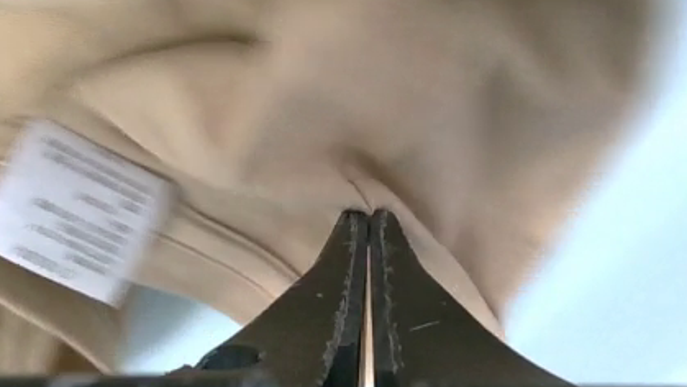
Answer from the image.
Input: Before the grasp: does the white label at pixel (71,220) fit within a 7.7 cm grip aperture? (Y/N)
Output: Y.
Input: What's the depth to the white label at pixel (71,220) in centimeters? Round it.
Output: 13
